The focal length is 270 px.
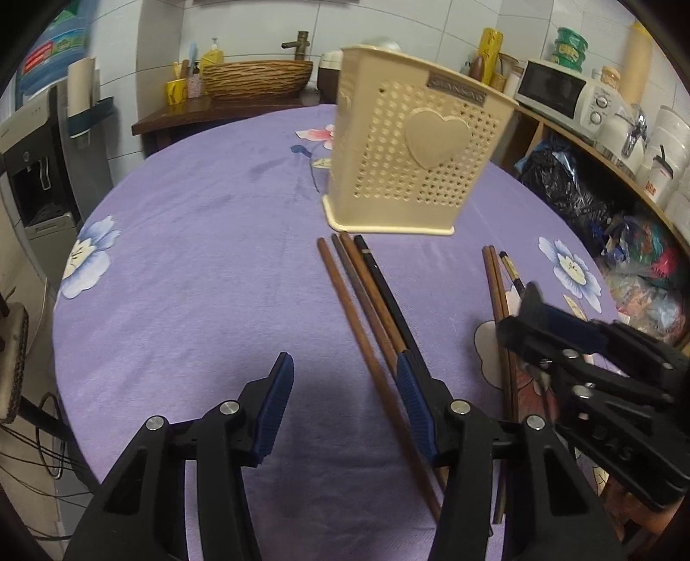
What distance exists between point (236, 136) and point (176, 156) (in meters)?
0.110

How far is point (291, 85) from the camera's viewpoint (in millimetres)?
635

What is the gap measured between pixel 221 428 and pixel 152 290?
14.1cm

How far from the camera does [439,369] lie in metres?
0.155

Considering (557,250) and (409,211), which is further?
(557,250)

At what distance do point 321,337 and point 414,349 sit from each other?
2.25 inches

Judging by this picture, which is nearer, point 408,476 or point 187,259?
point 408,476

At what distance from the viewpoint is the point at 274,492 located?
0.311ft

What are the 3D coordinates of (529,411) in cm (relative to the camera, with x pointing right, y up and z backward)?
(13.0, -8.6, -14.0)

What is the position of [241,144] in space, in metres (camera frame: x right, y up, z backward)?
(-0.156, 0.218, -0.333)

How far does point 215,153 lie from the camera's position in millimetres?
303

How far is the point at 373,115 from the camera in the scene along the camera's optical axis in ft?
0.488

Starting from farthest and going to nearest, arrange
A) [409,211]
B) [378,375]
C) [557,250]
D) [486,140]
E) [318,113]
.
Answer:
[318,113] → [557,250] → [409,211] → [486,140] → [378,375]

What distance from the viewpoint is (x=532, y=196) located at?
0.431 m

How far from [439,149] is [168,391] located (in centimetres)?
24.4

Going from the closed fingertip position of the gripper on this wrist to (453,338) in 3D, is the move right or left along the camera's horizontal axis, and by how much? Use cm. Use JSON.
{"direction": "right", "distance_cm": 7.5}

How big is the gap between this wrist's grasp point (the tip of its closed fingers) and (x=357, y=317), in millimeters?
41

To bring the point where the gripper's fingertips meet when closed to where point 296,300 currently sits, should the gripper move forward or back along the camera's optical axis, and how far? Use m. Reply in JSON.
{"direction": "forward", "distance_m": 0.041}

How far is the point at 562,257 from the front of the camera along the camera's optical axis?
0.960 ft

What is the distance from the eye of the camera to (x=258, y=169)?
0.918ft

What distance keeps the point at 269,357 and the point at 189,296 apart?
7.2cm

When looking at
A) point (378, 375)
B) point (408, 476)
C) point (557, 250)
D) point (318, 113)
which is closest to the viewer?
point (408, 476)

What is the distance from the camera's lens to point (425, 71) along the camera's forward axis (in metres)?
0.123

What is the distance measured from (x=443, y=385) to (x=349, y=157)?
161 mm

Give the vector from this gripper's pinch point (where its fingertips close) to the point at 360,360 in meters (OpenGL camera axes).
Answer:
(0.009, -0.006, -0.020)

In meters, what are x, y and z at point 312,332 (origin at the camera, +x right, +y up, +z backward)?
(-0.020, -0.026, -0.158)
